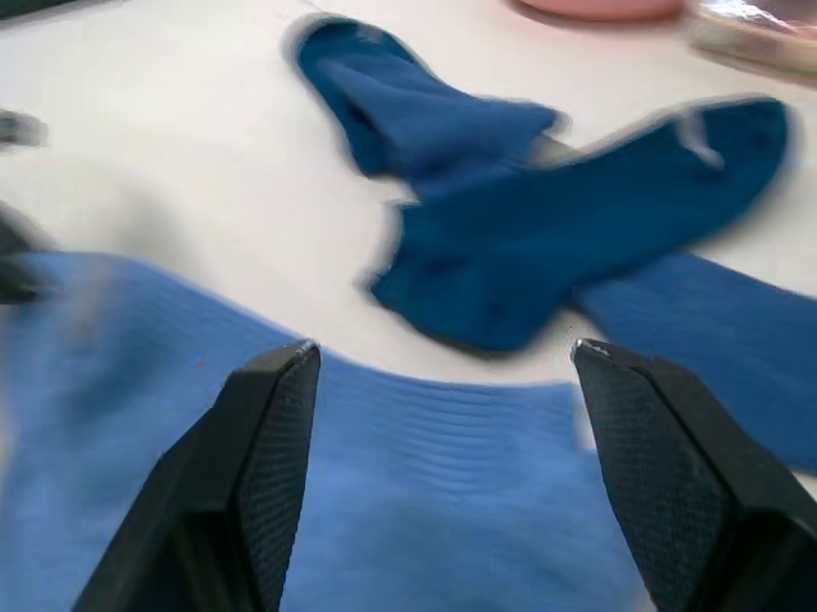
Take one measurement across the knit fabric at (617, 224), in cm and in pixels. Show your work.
True size ≈ 18.3 cm
Endpoints: (382, 304), (777, 171)
Apparent size = √((777 − 382)² + (304 − 171)²) = 417 px
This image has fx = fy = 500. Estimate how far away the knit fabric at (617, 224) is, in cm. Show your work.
Depth = focal length × true size ÷ apparent size = 500 × 18.3 ÷ 417 = 21.9 cm
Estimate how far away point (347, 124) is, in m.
0.295
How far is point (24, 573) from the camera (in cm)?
13.8
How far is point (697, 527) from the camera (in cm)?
6.3
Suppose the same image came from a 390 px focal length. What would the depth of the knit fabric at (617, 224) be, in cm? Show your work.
Depth = focal length × true size ÷ apparent size = 390 × 18.3 ÷ 417 = 17.1 cm
